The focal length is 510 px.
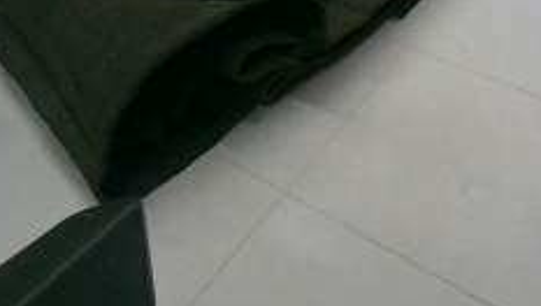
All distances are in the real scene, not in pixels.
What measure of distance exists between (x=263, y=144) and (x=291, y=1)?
5.7cm

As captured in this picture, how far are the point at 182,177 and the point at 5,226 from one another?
6.9cm

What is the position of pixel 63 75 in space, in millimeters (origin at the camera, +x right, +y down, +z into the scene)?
(-78, -30, 212)

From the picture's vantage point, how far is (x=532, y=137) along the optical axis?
7.37 inches

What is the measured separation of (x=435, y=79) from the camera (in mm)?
214

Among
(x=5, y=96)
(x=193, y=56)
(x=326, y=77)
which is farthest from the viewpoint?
(x=5, y=96)

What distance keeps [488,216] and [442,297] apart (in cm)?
3.6

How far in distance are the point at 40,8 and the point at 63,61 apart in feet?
0.135

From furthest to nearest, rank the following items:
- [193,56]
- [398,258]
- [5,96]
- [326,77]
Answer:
[5,96] → [326,77] → [193,56] → [398,258]

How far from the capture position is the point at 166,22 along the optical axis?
0.181 meters

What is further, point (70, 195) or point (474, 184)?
point (70, 195)

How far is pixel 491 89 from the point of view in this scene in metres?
0.205

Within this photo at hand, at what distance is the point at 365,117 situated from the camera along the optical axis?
20.9 cm

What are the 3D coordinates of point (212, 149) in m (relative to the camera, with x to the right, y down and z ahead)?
(-0.023, -0.001, 0.214)

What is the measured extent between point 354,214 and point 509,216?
0.185 feet

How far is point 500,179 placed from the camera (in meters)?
0.179

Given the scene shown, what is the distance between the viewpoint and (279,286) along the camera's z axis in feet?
0.566

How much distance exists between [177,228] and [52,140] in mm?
78

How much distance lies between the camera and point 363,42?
23.5 centimetres

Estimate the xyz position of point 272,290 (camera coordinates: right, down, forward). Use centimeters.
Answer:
(0.1, 4.7, 17.2)

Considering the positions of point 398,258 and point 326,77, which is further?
point 326,77

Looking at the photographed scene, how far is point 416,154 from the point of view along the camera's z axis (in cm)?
19.3

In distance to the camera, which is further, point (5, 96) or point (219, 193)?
point (5, 96)
